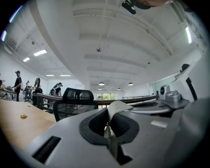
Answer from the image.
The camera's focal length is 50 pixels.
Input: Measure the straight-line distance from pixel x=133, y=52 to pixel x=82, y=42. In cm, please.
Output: It comes to 316.0 centimeters.
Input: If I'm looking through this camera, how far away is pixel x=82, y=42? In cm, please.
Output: 205.3 centimeters.
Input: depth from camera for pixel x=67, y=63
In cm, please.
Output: About 154.2 centimeters.
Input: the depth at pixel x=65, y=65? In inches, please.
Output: Maybe 62.8 inches.
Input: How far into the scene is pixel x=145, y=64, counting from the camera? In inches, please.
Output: About 143.3 inches from the camera.
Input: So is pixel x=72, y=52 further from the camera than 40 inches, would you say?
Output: Yep.
